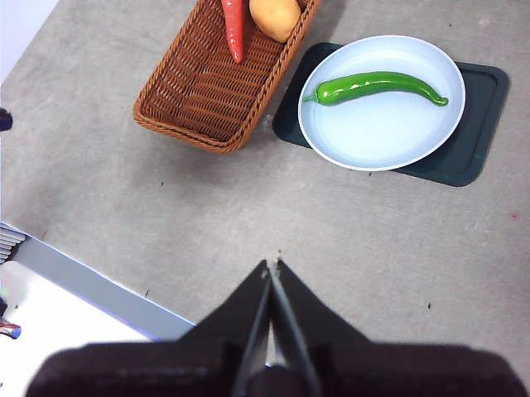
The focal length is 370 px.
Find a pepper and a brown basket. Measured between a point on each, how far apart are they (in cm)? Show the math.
Pepper: pixel (339, 90), depth: about 48.3 cm
Brown basket: pixel (203, 99), depth: about 57.7 cm
Difference across the image: about 19.4 cm
Depth difference = 57.7 - 48.3 = 9.4 cm
Straight-line distance = sqrt(difference across the image^2 + depth difference^2) = sqrt(19.4^2 + 9.4^2) = 21.6 cm
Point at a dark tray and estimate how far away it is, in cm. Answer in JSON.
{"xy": [455, 165], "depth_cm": 43.8}
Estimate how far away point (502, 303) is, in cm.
37.9
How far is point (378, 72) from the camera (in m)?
0.48
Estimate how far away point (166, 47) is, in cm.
65.9
